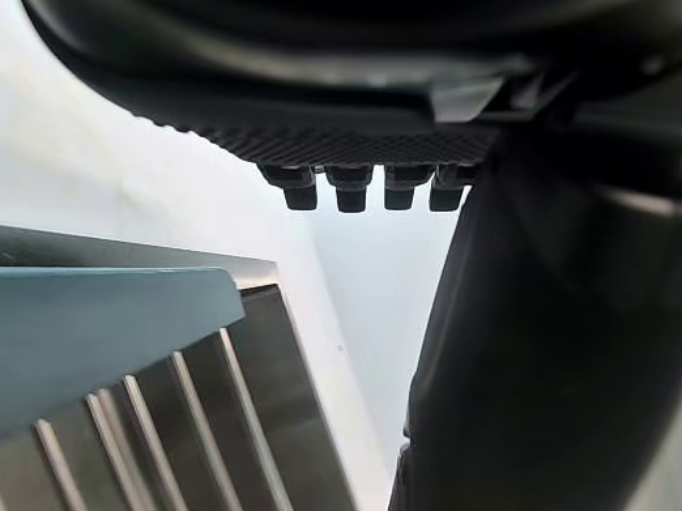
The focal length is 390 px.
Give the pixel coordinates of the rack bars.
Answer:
(153,437)

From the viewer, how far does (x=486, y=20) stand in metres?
0.041

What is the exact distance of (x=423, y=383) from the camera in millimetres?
64

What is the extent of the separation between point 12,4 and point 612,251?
21.0 centimetres

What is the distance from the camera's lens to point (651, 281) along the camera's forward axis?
0.045 m

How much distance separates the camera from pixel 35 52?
161 mm

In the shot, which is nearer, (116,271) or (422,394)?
(422,394)

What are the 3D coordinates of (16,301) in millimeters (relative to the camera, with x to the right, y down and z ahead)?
(-63, 9, 78)

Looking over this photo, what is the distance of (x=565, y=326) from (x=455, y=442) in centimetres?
2.5

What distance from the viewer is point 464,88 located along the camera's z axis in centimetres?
4.9

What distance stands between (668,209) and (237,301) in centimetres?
18.2

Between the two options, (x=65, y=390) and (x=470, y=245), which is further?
(x=65, y=390)

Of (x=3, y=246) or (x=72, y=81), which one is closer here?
(x=3, y=246)

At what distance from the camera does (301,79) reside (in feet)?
0.160

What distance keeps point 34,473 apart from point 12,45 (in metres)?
0.153

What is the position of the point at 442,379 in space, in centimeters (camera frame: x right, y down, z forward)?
(1.6, 1.9, 5.9)

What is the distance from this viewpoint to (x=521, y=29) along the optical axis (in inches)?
1.63

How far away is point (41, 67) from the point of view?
0.162 meters
